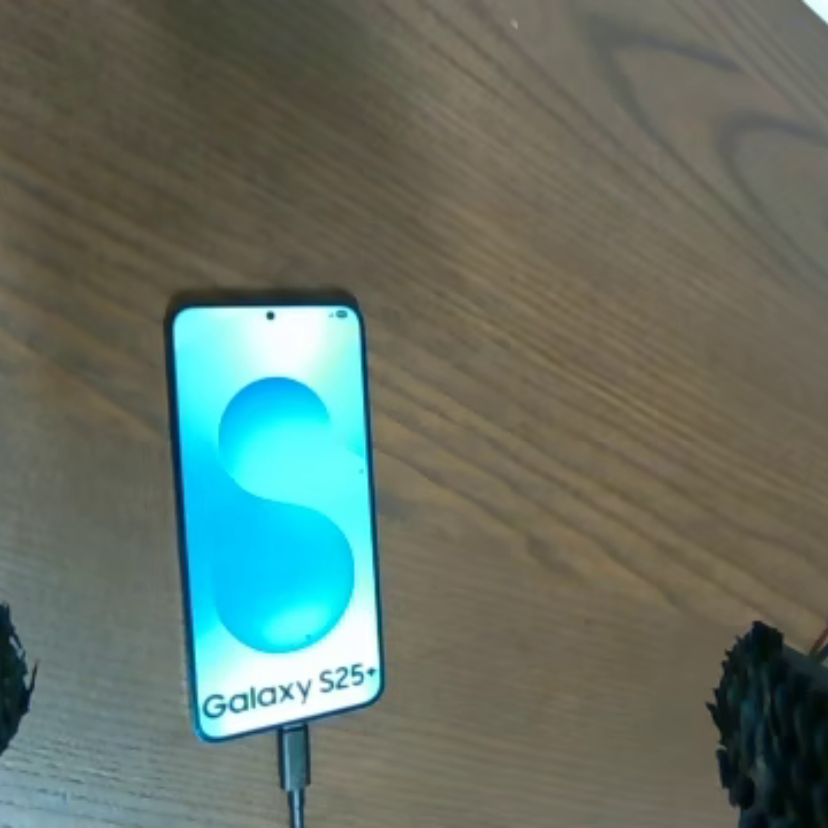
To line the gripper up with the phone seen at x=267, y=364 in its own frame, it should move 37 millimeters to the left and 32 millimeters down.
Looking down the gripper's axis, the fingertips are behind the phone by 182 millimeters.
